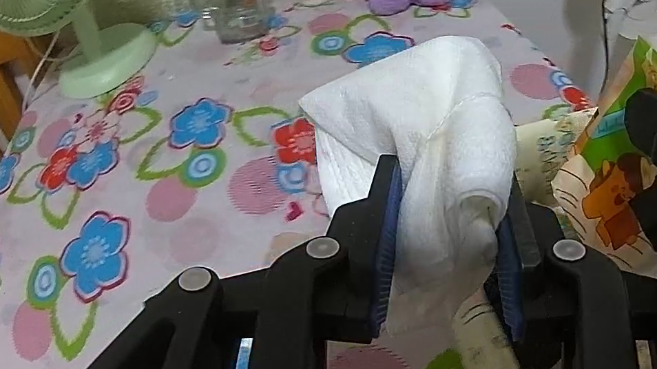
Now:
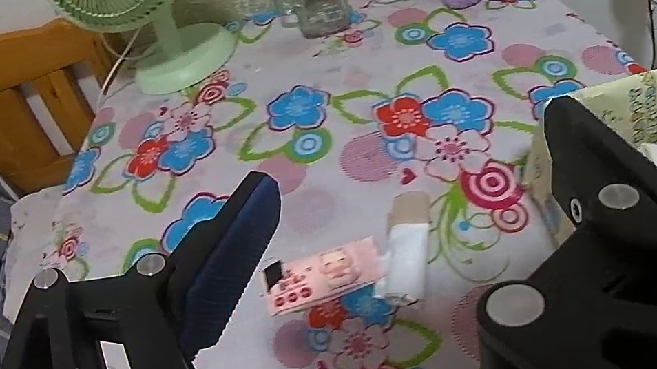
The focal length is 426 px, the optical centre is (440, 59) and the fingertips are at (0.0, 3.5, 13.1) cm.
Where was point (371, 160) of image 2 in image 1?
[260, 189]
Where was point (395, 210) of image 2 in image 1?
[273, 250]
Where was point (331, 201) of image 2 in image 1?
[215, 232]
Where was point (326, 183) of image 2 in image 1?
[212, 212]
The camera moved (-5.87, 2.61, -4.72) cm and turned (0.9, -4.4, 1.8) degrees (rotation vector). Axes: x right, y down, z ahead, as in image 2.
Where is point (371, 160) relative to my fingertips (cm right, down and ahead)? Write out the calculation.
In image 1: (260, 189)
Lens distortion: too large to triangulate
Depth by eye: about 37.6 cm
Right of the camera: about -6.3 cm
Down from the camera: about 9.2 cm
From the fingertips = (right, down, depth) - fingertips = (-6.3, 9.2, 37.6) - (0.0, 3.5, 13.1) = (-6.3, 5.7, 24.5) cm
Between the fingers? no
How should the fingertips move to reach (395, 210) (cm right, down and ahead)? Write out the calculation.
In image 1: (273, 250)
Lens distortion: too large to triangulate
Depth by eye: about 31.1 cm
Right of the camera: about -3.5 cm
Down from the camera: about 11.6 cm
From the fingertips = (right, down, depth) - fingertips = (-3.5, 11.6, 31.1) - (0.0, 3.5, 13.1) = (-3.5, 8.1, 18.0) cm
Between the fingers? no
